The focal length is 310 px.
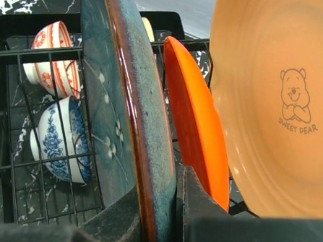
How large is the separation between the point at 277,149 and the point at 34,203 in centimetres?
35.9

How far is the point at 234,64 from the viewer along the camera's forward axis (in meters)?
0.266

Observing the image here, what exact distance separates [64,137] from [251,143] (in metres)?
0.219

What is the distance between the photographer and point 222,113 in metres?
0.286

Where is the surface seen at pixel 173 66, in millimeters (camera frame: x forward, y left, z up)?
(197, -8, 34)

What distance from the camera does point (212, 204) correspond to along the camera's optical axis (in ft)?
0.305

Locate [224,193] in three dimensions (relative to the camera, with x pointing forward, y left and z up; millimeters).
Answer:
(172, -36, -41)

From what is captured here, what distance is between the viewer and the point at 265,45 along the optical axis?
0.226 metres

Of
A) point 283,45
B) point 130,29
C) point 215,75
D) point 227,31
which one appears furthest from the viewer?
point 215,75

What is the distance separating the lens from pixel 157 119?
9.7 cm

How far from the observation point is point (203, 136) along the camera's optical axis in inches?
6.51

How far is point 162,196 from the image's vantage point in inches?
3.50

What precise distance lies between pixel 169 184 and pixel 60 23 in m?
0.409

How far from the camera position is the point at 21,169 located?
464 millimetres

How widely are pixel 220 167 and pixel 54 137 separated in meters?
0.256

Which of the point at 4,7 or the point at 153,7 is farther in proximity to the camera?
the point at 153,7

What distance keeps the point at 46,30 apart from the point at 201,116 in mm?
339

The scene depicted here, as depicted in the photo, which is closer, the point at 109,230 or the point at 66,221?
the point at 109,230

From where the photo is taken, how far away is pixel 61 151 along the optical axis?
1.221 ft

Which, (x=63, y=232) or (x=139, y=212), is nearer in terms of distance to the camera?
(x=63, y=232)

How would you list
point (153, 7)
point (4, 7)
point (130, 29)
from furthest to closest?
point (153, 7) > point (4, 7) > point (130, 29)

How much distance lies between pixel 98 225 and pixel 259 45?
19.7 centimetres

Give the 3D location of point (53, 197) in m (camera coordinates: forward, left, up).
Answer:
(0.456, 0.154, -0.110)
